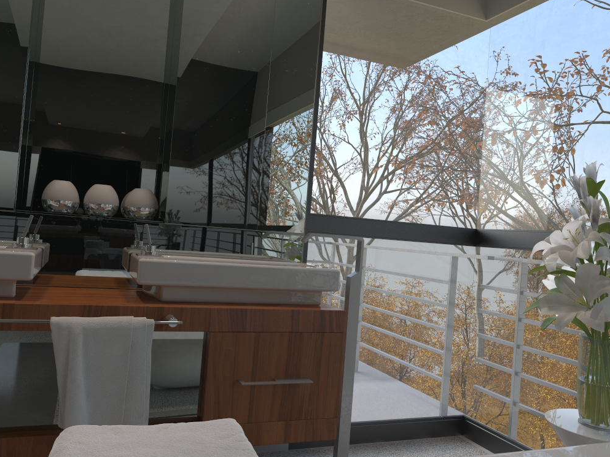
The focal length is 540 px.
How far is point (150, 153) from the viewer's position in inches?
95.5

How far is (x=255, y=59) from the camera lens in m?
2.36

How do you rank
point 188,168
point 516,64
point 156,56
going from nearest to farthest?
point 188,168 → point 156,56 → point 516,64

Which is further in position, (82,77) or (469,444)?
(469,444)

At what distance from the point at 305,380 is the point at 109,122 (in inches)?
54.3

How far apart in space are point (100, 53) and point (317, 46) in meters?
0.95

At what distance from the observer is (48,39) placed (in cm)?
227

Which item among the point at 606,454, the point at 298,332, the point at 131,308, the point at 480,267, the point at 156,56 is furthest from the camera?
the point at 480,267

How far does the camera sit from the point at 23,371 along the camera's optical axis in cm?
168

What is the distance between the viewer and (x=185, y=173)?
2.25 metres

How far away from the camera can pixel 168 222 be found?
2230 millimetres

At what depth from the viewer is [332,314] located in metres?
2.02

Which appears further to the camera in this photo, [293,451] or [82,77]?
[293,451]

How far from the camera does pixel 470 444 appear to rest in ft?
8.95

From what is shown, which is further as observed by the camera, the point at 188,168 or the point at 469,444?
the point at 469,444

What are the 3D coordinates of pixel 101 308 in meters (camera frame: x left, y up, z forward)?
(0.64, -0.25, 1.72)

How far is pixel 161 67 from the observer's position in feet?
8.01

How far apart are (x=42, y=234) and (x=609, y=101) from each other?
4185 millimetres

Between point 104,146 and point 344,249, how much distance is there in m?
2.98

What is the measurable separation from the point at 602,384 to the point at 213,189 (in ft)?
5.14

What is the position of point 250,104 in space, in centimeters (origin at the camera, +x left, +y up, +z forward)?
(24, 54, 235)

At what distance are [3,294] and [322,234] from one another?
3.74ft

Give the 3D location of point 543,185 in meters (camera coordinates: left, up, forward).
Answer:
(-4.79, 0.87, 10.93)
